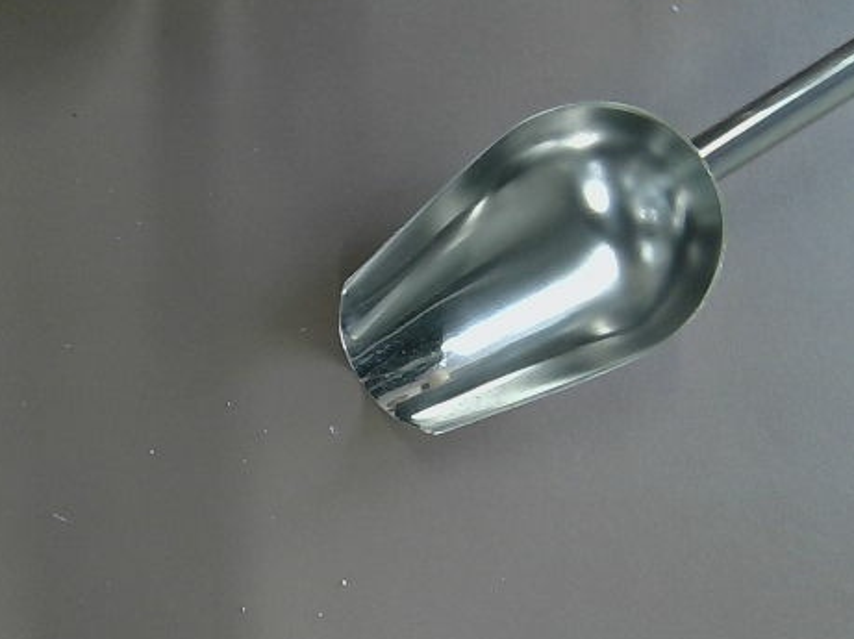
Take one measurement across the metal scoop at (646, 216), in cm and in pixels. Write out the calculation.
Real size ≈ 8.5 cm
Edges: (573, 106), (702, 299)
Apparent size = √((702 - 573)² + (299 - 106)²) = 232 px
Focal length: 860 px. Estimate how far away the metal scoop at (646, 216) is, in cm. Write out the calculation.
Depth = focal length · real size / apparent size = 860 · 8.5 / 232 = 31.5 cm
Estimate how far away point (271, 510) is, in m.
0.354
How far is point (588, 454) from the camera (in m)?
0.352
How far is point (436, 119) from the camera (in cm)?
35.7
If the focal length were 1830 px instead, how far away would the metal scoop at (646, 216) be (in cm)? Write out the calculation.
Depth = focal length · real size / apparent size = 1830 · 8.5 / 232 = 67.0 cm
